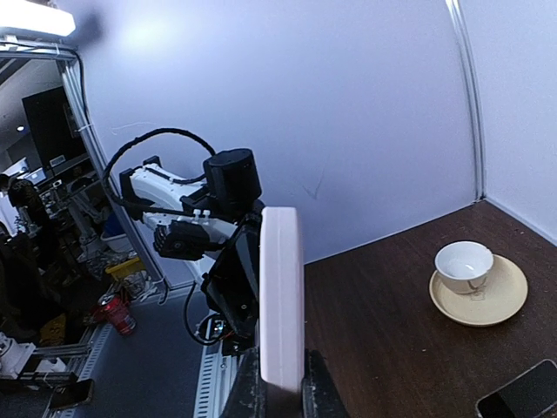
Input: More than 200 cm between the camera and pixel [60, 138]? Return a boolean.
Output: false
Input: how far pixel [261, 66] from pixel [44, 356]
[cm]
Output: 103.6
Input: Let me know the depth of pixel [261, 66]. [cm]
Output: 62.7
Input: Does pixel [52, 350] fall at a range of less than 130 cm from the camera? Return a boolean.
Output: true
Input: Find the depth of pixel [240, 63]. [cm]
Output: 62.0
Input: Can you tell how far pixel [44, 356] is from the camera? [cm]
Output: 61.7
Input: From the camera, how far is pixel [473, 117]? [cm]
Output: 70.0
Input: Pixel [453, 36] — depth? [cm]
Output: 62.4
